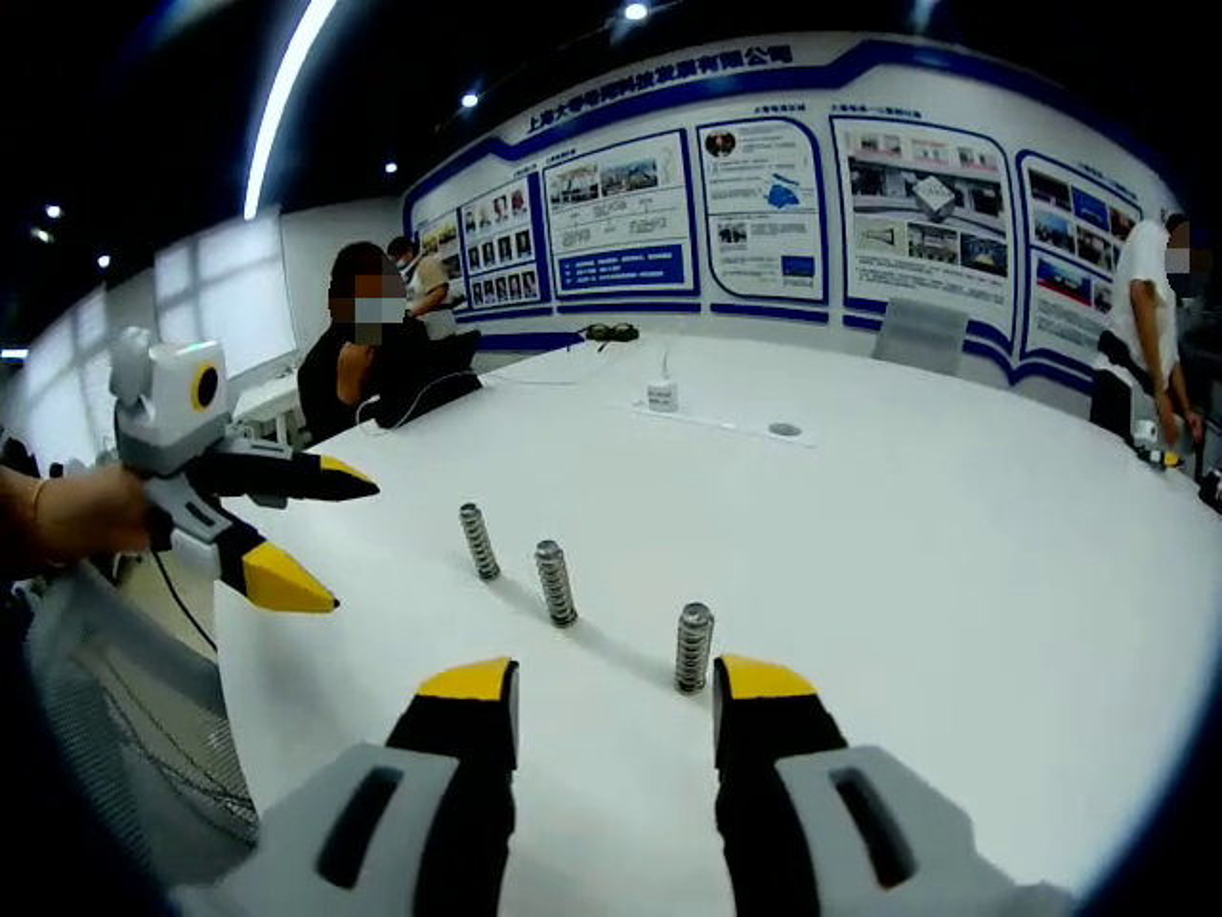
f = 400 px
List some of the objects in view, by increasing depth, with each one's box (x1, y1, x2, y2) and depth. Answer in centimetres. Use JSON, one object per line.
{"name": "silver metal spring", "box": [674, 602, 714, 693], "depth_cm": 15.6}
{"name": "silver metal spring", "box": [535, 541, 579, 629], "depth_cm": 20.8}
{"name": "silver metal spring", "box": [460, 502, 500, 581], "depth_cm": 25.2}
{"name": "white bottle", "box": [647, 378, 678, 413], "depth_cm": 52.6}
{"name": "gray mesh chair", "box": [873, 298, 968, 376], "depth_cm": 122.7}

